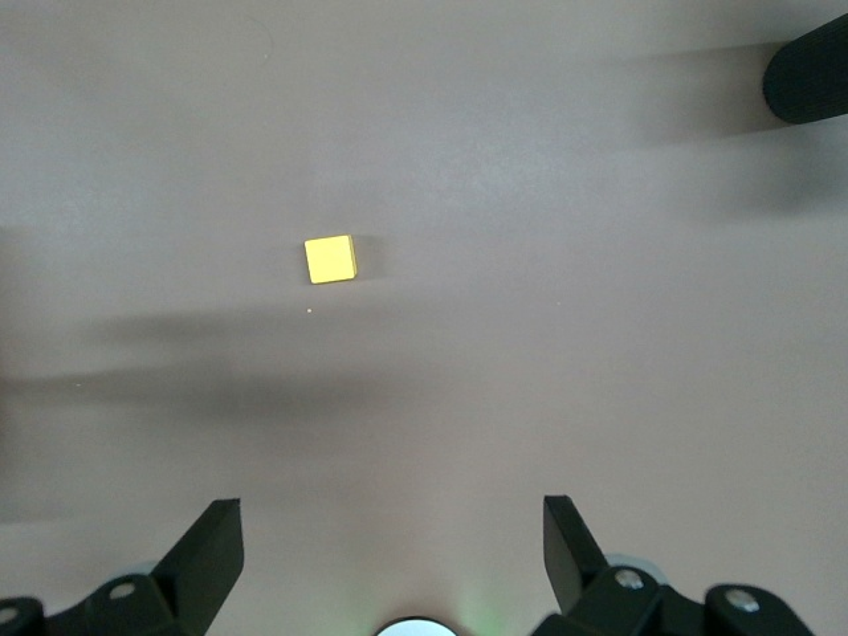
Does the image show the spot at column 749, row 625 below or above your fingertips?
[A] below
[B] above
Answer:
[A]
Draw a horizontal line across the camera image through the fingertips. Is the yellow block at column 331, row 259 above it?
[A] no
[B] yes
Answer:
[B]
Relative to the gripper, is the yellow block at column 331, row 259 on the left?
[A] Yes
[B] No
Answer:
[A]
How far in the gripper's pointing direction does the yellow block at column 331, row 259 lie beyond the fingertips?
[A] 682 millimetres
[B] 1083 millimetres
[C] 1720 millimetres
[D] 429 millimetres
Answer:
[D]
